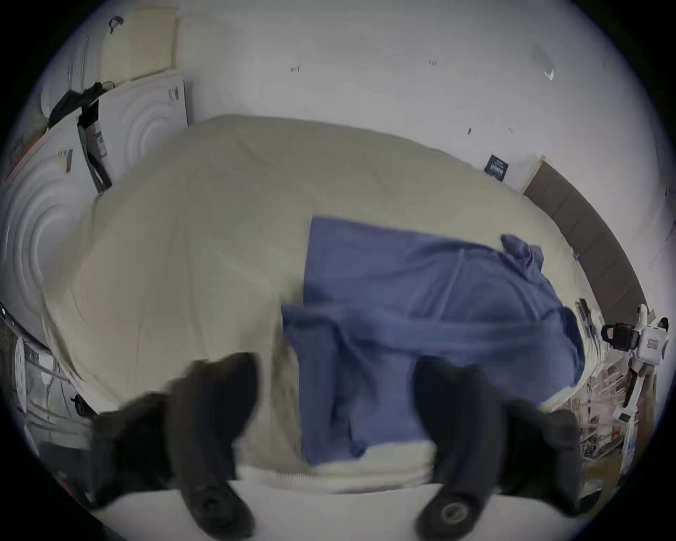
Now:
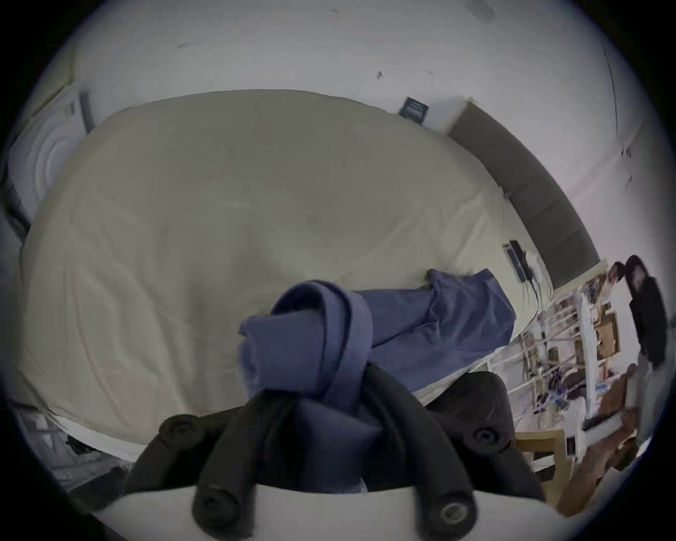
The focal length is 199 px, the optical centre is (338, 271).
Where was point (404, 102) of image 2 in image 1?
[489, 159]
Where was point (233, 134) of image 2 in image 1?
[379, 169]
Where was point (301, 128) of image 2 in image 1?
[430, 178]
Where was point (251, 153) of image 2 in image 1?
[406, 193]
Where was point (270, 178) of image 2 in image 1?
[431, 220]
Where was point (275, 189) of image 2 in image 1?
[438, 230]
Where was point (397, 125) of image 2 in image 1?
[489, 183]
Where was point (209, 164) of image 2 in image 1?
[374, 192]
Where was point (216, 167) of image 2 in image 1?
[382, 197]
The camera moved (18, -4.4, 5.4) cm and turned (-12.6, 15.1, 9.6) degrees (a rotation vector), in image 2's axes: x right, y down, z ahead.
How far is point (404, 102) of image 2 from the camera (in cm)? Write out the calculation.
Same point in image 1: (489, 159)
Lens distortion: too large to triangulate
Depth ≈ 83.8 cm
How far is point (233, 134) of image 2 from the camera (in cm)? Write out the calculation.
Same point in image 1: (379, 169)
Lens distortion: too large to triangulate
Depth ≈ 34.6 cm
